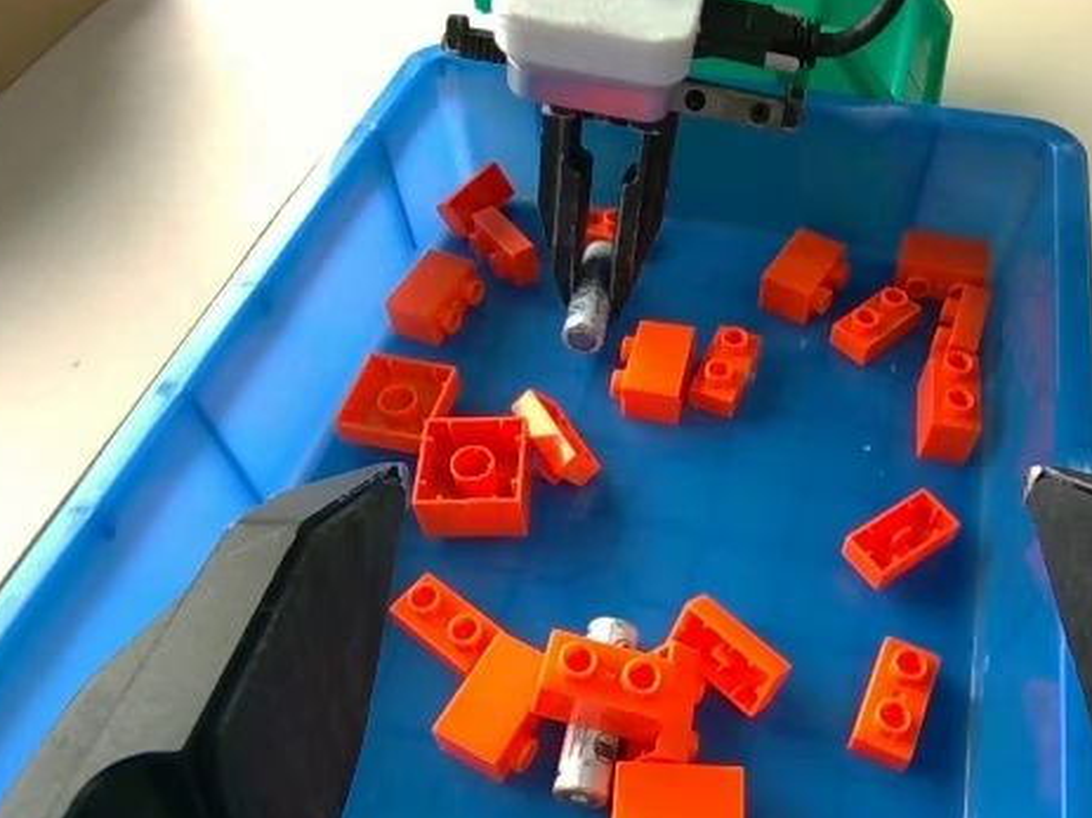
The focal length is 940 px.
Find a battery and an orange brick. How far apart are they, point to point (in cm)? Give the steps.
Battery: at (588, 753), depth ≈ 21.6 cm
Orange brick: at (887, 729), depth ≈ 21.8 cm
Difference in the image plane ≈ 7.0 cm
Depth difference = 21.8 - 21.6 = 0.2 cm
Total distance = sqrt(difference in the image plane^2 + depth difference^2) = sqrt(7.0^2 + 0.2^2) = 7.0 cm
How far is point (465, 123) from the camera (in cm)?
33.6
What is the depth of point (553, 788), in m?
0.224
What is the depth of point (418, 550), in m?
0.263
